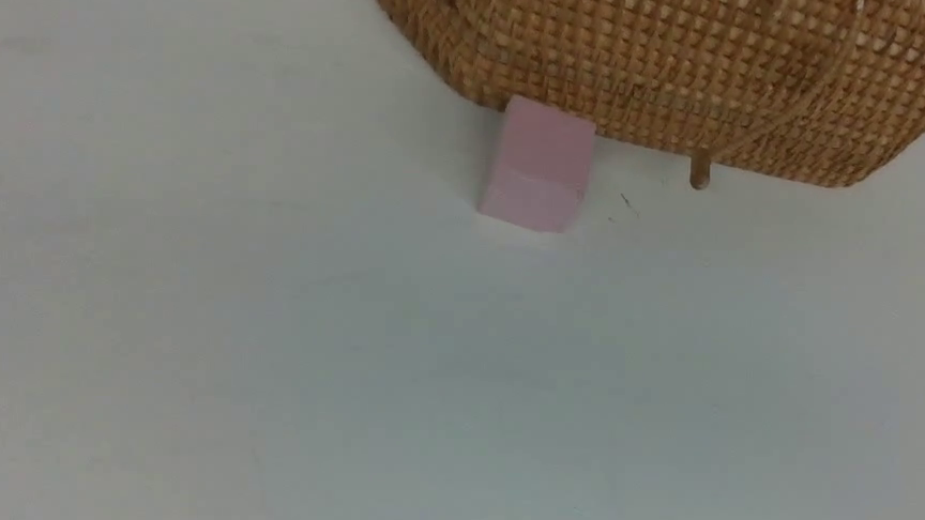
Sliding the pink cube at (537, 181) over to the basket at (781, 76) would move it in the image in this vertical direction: up.
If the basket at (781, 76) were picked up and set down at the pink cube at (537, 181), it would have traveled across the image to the left.
